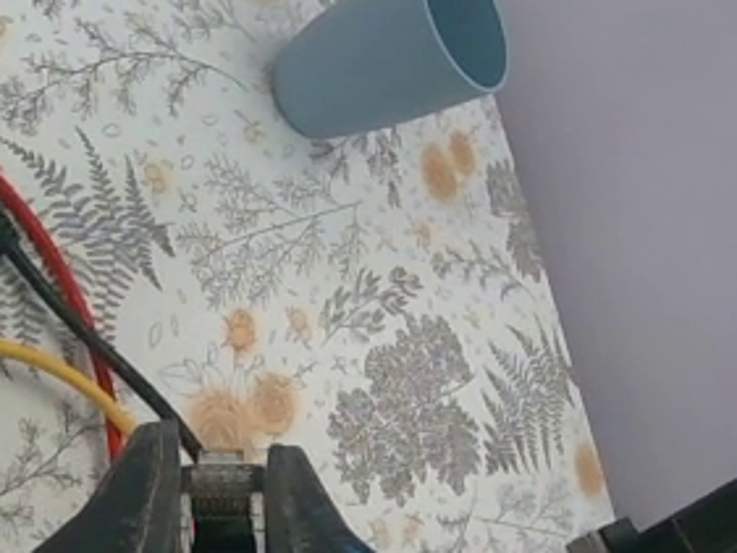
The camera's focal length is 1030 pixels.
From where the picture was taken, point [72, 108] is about 43 cm away.
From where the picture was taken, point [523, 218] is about 76 cm away.
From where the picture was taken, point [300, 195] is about 55 cm away.
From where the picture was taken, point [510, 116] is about 81 cm away.
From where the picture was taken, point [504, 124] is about 81 cm away.
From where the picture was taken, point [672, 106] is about 75 cm away.
